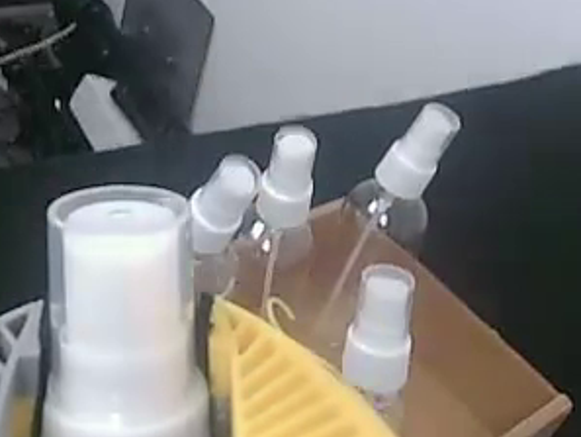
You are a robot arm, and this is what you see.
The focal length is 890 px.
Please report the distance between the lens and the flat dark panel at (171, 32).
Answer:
Around 1382 millimetres.
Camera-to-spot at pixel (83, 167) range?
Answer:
Around 547 millimetres.
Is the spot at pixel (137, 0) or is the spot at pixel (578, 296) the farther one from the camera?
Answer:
The spot at pixel (137, 0).
